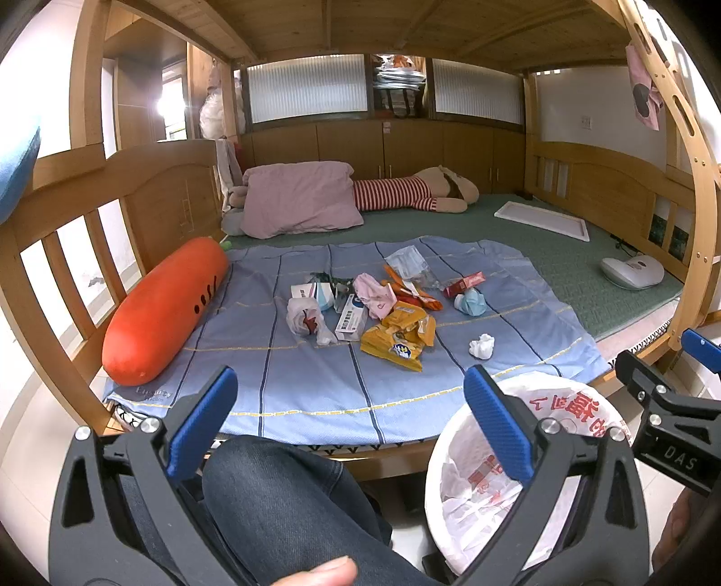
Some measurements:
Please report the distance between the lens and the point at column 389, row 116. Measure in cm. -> ~146.5 centimetres.
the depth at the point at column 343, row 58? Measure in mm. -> ~1249 millimetres.
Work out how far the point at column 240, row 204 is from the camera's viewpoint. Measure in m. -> ~1.182 metres.
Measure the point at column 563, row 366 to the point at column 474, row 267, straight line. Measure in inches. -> ~15.7 inches.
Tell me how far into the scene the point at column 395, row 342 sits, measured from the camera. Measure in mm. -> ~444 millimetres.
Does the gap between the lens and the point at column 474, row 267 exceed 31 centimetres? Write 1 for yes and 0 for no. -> 1
